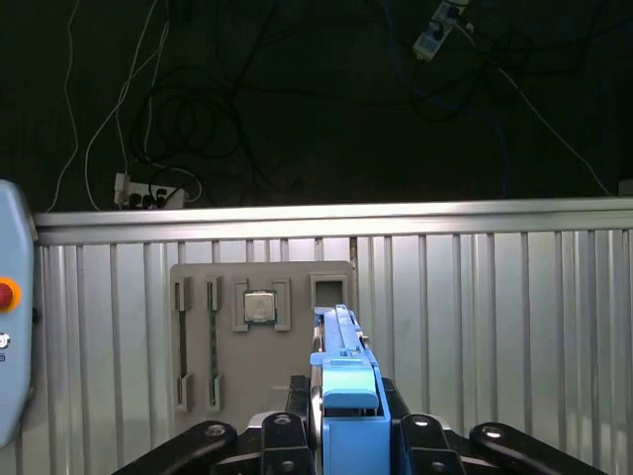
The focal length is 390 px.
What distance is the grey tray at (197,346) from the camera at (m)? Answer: about 0.443 m
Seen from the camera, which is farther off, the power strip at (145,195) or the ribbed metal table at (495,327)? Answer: the power strip
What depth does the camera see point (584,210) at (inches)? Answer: about 17.8 in
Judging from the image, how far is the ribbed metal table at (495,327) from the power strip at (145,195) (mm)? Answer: about 1151 mm
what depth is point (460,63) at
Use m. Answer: about 1.297 m
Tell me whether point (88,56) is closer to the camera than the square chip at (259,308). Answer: nope
